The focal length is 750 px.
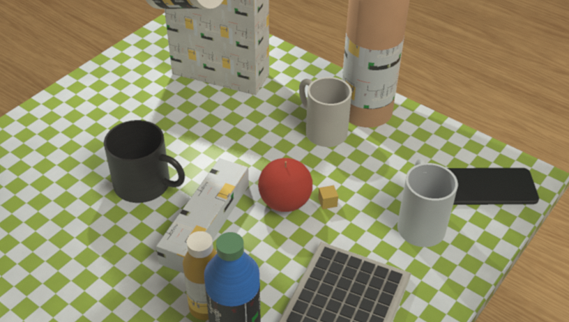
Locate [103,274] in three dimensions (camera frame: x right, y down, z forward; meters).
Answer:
(-0.243, 0.152, 1.008)

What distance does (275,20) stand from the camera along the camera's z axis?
8.427ft

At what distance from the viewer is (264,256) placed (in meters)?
1.032

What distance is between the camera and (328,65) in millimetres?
1334

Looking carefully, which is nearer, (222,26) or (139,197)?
(139,197)

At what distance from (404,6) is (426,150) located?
0.237 metres

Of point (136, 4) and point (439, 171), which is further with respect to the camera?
point (136, 4)

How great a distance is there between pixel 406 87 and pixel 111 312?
5.061 feet

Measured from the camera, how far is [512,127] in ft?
7.210

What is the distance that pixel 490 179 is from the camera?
3.704 feet

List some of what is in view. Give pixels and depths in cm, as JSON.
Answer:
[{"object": "mug", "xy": [425, 212], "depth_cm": 99.7}, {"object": "phone", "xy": [494, 186], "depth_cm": 111.9}, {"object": "bottle", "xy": [196, 272], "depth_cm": 89.2}]

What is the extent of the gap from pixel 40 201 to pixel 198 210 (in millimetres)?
248

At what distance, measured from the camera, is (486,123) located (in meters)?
2.207

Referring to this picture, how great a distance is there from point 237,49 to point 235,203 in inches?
10.80

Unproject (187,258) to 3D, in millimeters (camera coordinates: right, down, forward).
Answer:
(-116, 116, 895)

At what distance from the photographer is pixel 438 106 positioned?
7.415 feet

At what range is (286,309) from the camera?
3.133ft

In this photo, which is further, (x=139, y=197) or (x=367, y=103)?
(x=367, y=103)
